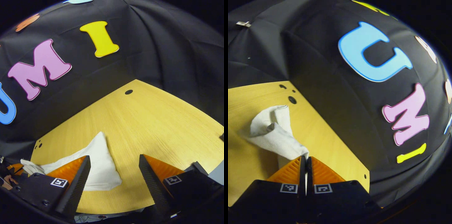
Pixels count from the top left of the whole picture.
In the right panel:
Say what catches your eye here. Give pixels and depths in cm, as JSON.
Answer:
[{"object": "white trousers", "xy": [274, 135], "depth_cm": 11.3}]

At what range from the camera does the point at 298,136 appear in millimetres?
343

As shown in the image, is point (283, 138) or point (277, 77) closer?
point (283, 138)

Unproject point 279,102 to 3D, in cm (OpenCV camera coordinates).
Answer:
(-25.3, -4.7, 36.3)

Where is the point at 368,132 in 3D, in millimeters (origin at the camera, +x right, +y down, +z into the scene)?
(179, 140, 586)

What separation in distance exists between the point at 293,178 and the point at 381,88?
0.497 metres

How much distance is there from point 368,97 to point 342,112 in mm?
175

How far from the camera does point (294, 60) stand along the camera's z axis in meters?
0.463

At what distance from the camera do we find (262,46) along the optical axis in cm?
32.2

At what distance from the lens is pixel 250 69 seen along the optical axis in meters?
0.371

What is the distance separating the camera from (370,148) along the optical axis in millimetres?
636

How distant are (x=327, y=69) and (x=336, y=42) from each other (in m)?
0.172

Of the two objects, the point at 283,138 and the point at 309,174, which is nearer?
the point at 309,174

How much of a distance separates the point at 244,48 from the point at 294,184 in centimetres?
69.0

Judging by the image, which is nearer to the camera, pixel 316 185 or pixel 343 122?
pixel 316 185

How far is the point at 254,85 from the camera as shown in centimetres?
27.5

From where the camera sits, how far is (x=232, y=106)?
150 mm

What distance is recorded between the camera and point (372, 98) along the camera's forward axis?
19.08 inches
